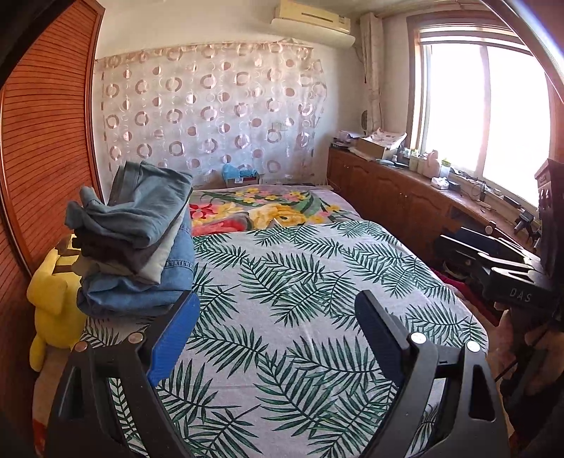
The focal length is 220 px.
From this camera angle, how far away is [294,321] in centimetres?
29.2

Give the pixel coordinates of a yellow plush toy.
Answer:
(53, 299)

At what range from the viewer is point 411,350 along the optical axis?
0.06 meters

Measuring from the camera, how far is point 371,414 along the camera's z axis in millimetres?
167

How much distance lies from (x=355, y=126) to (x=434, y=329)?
233.7cm

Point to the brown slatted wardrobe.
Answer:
[42,152]

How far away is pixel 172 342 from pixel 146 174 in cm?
35.8

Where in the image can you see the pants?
(138, 208)

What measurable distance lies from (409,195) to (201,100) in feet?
6.05

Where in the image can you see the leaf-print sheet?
(300, 282)

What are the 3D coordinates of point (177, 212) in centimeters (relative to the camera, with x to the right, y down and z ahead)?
(-14.8, -3.8, 30.0)

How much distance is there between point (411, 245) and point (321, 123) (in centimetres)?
144.0

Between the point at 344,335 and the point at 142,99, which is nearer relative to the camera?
the point at 344,335

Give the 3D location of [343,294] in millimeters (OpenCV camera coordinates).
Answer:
(107, 91, 337)

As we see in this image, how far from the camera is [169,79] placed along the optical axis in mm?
1344

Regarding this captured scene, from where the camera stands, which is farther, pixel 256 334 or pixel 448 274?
pixel 448 274

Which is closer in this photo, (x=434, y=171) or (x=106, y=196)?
(x=434, y=171)

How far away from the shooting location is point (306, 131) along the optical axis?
1942 millimetres

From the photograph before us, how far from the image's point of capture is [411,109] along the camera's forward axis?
1412 mm

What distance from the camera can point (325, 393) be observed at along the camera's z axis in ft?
0.65

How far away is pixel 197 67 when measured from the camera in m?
1.37
